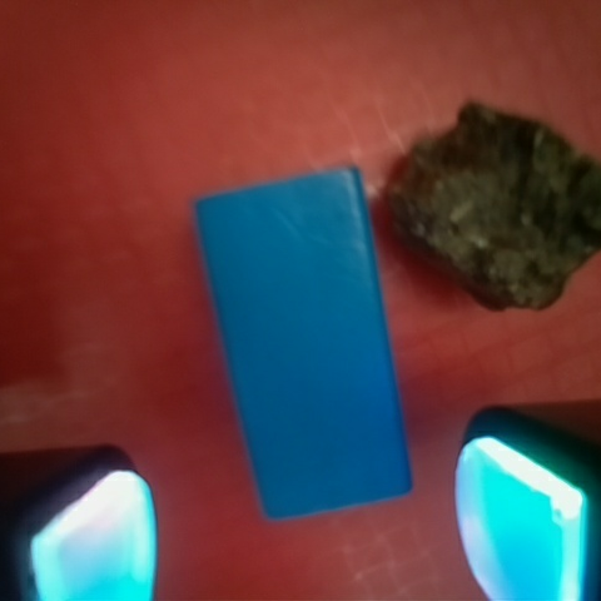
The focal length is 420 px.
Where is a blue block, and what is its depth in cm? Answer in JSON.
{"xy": [287, 244], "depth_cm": 6.8}
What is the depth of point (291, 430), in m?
0.072
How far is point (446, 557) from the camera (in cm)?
9.0
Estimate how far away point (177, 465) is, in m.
0.087
